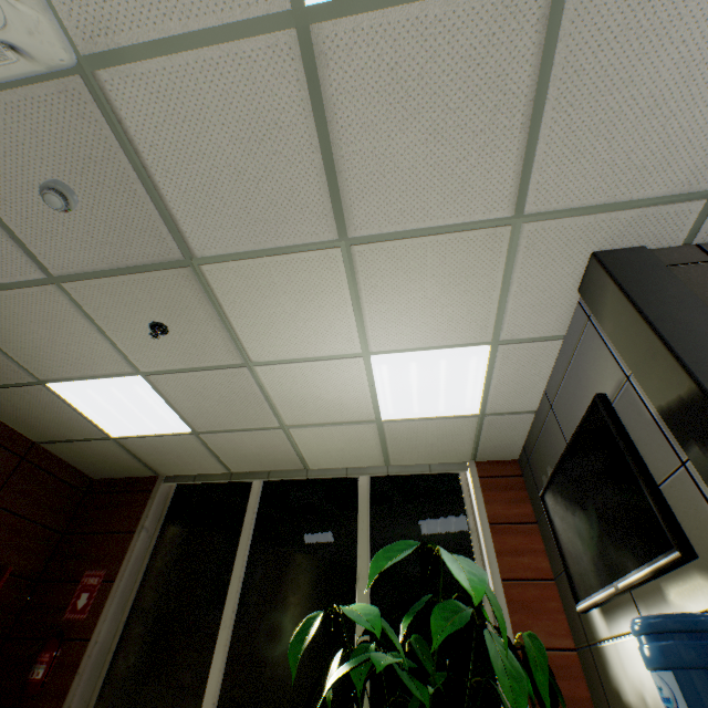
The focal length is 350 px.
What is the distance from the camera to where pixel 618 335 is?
6.39 feet

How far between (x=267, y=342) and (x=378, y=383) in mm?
1027

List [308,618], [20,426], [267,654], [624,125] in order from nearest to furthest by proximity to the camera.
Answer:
[624,125] < [308,618] < [267,654] < [20,426]

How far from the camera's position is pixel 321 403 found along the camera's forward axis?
337 centimetres

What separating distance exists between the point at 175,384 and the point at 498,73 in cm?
318

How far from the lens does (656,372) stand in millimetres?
1683

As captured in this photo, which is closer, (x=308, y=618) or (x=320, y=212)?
(x=320, y=212)

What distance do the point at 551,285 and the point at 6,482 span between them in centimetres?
553

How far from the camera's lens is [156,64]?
1.55 metres

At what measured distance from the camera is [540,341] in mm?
2709

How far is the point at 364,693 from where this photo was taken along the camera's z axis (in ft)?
9.68

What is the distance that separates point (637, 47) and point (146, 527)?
18.8ft

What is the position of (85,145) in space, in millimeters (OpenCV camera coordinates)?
(-1356, -1054, 1789)

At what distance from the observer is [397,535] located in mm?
3916

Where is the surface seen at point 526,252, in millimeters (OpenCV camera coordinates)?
(1050, -618, 2160)

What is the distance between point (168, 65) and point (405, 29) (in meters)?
1.03

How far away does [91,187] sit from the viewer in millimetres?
1942

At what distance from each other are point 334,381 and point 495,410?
5.17 feet

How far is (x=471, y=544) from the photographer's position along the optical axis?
3744 mm

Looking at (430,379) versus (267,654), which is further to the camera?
(267,654)

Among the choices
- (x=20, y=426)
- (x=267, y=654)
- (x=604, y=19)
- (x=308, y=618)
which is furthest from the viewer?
(x=20, y=426)

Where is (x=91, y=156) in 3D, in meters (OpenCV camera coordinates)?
(-1.36, -1.02, 1.83)

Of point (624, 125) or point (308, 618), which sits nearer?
point (624, 125)
